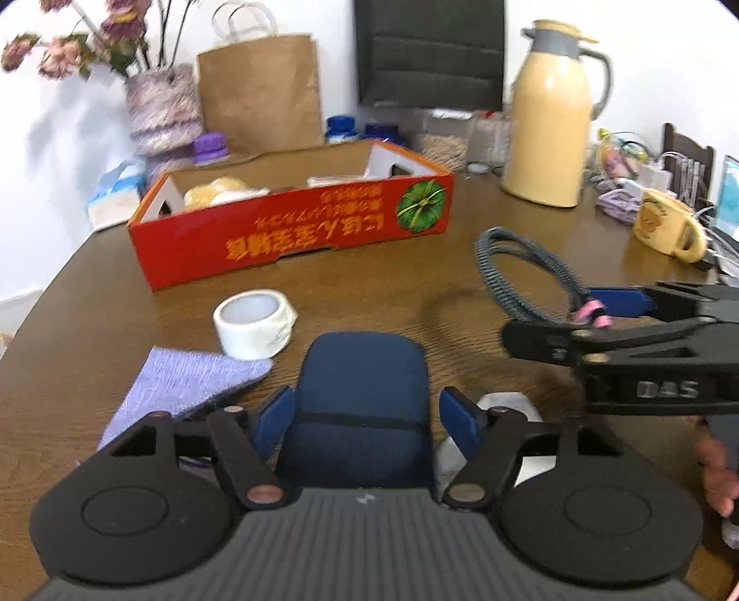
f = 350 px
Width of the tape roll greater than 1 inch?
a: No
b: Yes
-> b: Yes
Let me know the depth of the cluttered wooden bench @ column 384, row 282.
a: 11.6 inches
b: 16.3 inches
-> a: 11.6 inches
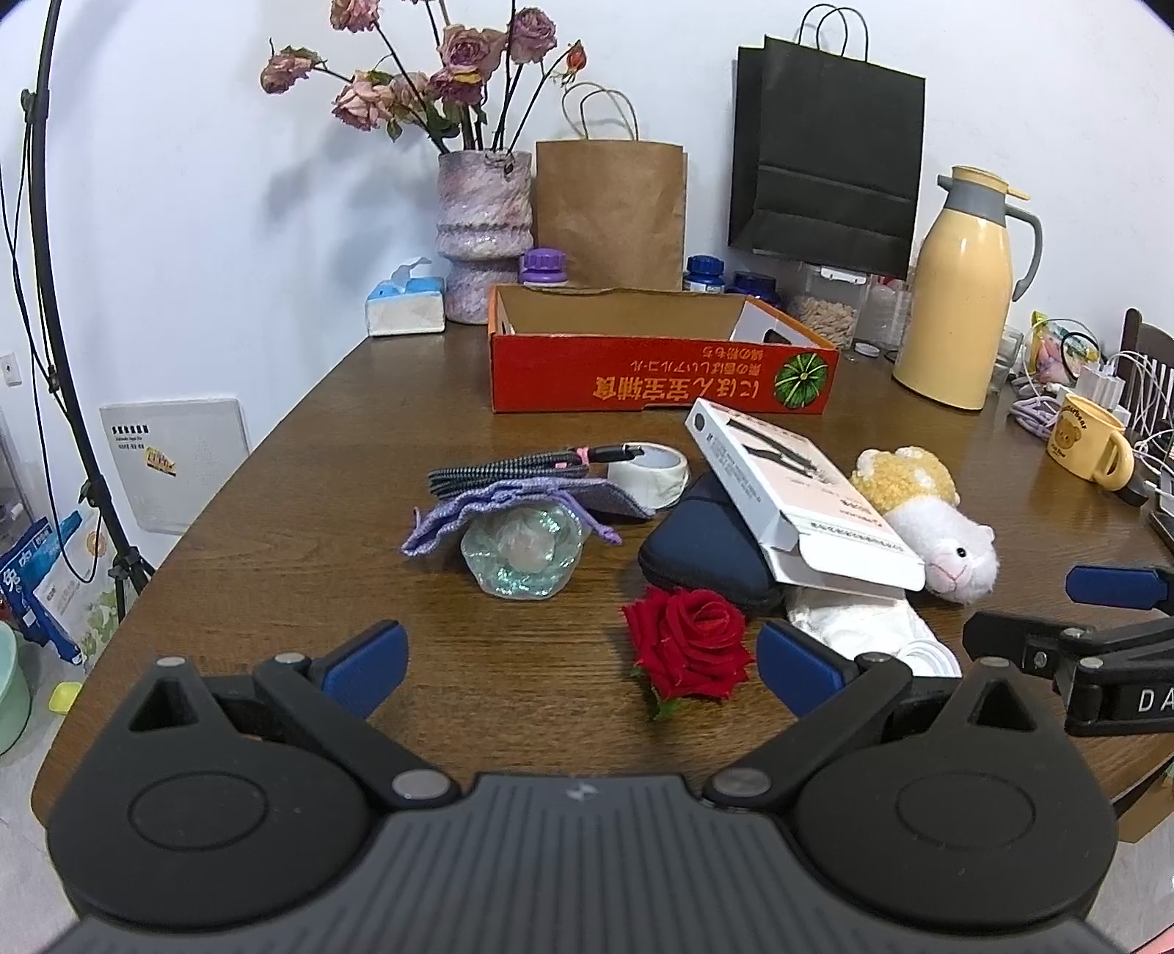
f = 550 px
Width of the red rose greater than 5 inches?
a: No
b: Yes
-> a: No
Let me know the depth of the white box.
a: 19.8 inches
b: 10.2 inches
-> b: 10.2 inches
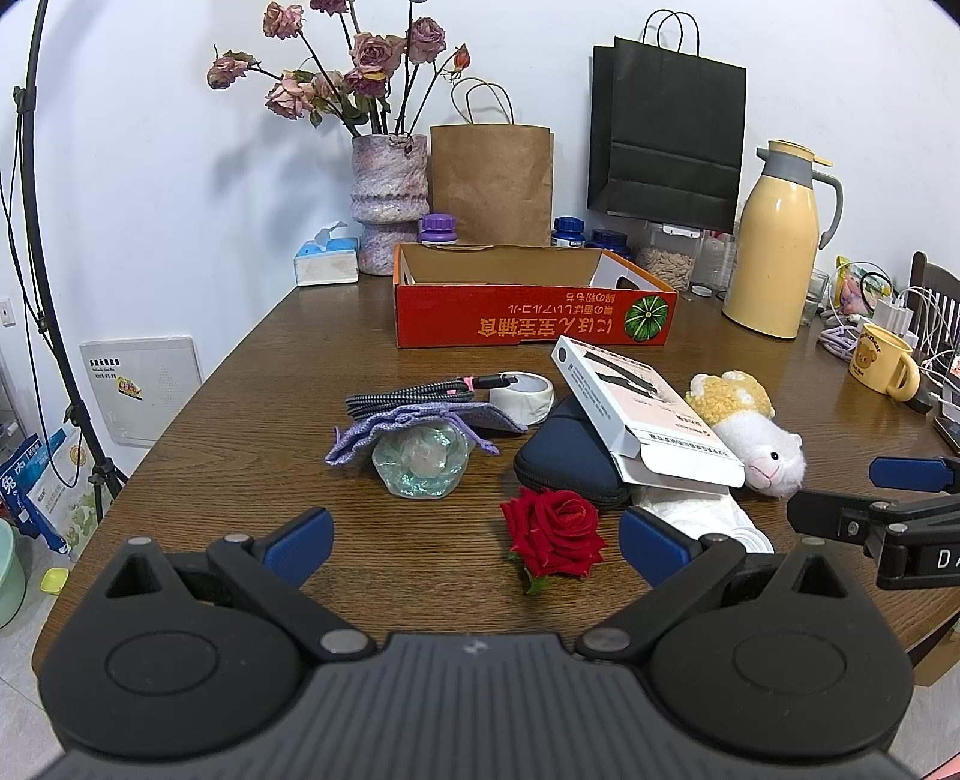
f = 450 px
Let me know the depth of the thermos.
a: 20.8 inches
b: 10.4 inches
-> a: 20.8 inches
